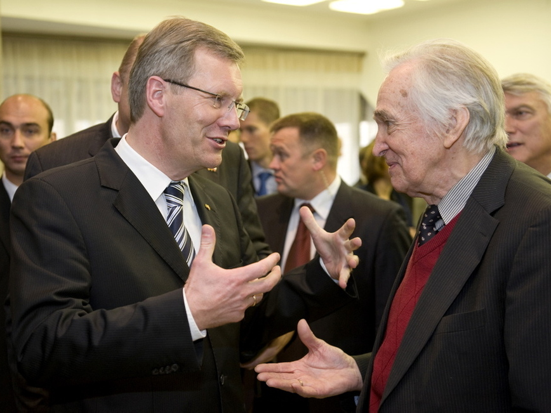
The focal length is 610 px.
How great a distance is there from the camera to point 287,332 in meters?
2.15

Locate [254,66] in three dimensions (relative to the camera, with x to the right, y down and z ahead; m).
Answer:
(-0.31, -2.08, 9.00)

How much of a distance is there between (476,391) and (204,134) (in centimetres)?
106

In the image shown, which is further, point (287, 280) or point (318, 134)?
point (318, 134)

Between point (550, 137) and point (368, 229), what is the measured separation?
1071 mm

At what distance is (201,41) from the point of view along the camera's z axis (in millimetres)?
1859

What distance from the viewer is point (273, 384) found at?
182 cm

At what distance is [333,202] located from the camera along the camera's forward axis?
334 cm

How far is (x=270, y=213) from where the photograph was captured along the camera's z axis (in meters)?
3.66

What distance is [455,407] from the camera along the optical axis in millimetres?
1477

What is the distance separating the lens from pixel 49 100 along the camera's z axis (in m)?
7.85

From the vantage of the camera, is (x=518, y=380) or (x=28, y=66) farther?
(x=28, y=66)

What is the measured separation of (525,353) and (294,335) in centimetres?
153

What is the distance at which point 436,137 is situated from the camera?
1.73m

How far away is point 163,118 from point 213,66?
0.73 feet

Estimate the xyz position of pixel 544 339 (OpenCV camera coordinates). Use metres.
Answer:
(0.60, 0.30, 1.36)

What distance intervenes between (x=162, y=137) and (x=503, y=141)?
1.01 metres

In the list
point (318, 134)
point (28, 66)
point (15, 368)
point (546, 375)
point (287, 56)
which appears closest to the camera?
point (546, 375)

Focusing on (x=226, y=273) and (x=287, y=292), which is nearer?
(x=226, y=273)

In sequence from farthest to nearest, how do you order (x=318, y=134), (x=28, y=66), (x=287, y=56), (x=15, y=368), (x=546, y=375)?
(x=287, y=56) > (x=28, y=66) > (x=318, y=134) > (x=15, y=368) > (x=546, y=375)

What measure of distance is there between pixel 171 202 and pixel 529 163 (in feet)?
7.00

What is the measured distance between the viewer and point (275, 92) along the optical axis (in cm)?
928

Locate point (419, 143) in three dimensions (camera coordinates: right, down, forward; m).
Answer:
(0.42, -0.18, 1.75)
